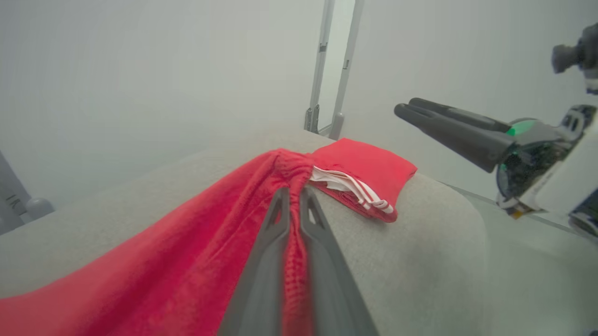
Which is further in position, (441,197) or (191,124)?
(191,124)

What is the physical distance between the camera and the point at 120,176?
574 millimetres

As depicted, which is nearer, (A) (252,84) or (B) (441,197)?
(B) (441,197)

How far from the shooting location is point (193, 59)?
592mm

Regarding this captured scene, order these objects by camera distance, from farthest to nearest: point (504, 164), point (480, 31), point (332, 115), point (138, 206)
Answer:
point (332, 115) > point (480, 31) > point (138, 206) > point (504, 164)

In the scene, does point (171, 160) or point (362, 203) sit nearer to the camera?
point (362, 203)

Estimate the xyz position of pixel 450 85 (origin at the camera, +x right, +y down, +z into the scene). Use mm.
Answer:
(497, -259, 751)

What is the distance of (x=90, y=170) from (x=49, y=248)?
367 millimetres

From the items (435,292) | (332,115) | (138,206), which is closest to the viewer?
(435,292)

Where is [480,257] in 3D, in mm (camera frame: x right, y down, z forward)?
(236, 123, 295)

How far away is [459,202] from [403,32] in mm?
640

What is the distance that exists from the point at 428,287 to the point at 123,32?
2.226 ft

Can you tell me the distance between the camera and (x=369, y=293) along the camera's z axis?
0.769 feet

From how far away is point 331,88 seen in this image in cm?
111.6

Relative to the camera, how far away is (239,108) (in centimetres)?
78.1

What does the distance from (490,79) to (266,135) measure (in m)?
0.700

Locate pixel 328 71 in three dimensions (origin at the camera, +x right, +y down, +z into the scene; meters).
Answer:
(0.133, -0.424, 1.051)

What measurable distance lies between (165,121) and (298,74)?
0.542 metres

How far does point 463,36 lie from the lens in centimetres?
67.9

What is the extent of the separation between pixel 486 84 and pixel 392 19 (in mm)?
365

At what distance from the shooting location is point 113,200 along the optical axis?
0.997 feet

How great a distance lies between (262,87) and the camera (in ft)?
2.679

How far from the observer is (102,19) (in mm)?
419
